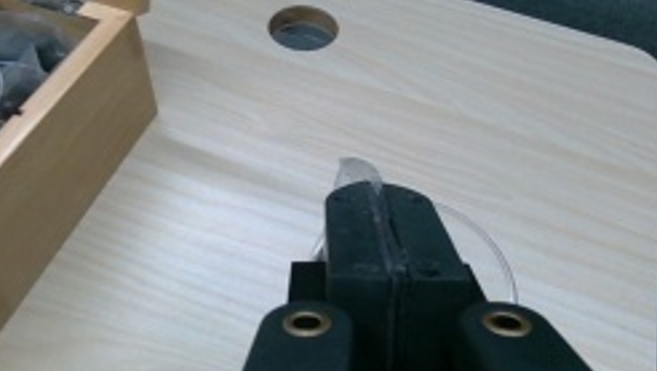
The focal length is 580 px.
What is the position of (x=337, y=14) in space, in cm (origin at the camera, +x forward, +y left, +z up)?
(42.7, -0.7, 12.5)

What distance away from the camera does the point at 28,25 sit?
29.5cm

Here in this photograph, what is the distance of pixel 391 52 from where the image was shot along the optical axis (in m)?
0.405

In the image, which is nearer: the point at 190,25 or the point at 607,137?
the point at 607,137

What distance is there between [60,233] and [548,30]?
0.359 m

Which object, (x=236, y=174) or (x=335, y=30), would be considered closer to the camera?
(x=236, y=174)

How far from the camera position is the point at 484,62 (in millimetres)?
405

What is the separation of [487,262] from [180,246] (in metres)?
0.162

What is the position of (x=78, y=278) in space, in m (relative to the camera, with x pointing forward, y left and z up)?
(0.287, 0.125, -0.047)

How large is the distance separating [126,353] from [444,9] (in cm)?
32.7

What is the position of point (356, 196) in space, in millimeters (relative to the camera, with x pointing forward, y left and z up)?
(117, -6, -2)

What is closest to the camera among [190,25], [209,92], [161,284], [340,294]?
[340,294]

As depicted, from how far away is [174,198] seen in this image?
1.047 ft

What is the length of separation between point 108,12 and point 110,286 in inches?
5.49

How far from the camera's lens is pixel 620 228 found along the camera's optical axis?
329 mm

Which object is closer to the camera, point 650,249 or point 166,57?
point 650,249

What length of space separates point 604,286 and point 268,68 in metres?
0.242

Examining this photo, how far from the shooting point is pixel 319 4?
0.433 metres

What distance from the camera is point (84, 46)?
0.914 feet

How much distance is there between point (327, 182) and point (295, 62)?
0.102 metres

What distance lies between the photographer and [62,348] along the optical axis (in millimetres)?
265

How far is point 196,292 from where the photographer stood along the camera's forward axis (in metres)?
0.287

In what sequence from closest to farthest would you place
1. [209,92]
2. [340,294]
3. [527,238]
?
[340,294] < [527,238] < [209,92]
